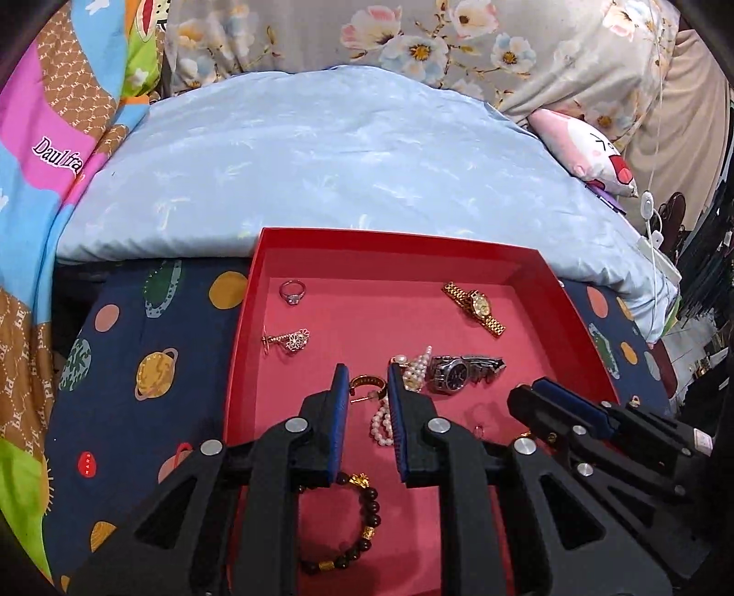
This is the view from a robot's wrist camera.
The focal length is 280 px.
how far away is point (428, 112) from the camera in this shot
Its depth is about 58.4 cm.
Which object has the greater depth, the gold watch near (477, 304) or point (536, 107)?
Point (536, 107) is the more distant one.
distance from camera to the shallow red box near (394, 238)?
The camera is 20.3 cm from the shallow red box near (394, 238).
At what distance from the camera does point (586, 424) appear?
It's 8.8 cm away.
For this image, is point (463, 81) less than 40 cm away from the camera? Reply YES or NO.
NO
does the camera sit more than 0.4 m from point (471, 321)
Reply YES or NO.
NO
